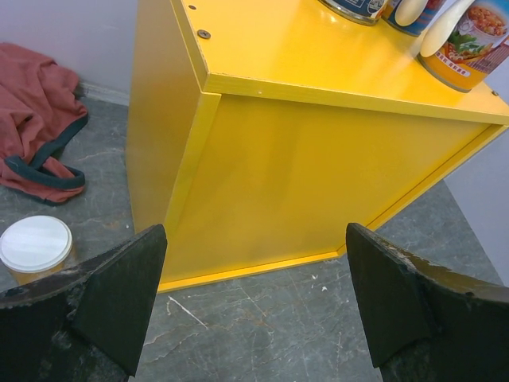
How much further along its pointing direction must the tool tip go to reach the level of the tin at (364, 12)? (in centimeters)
24.0 centimeters
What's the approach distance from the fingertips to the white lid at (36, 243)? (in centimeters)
9.0 centimeters
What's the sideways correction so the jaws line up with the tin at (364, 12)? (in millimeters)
Right 106 millimeters
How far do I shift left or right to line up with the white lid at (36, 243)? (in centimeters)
Left 23.9 centimeters
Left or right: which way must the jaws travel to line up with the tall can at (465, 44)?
Right
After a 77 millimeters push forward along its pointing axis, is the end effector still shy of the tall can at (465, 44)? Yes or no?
Yes
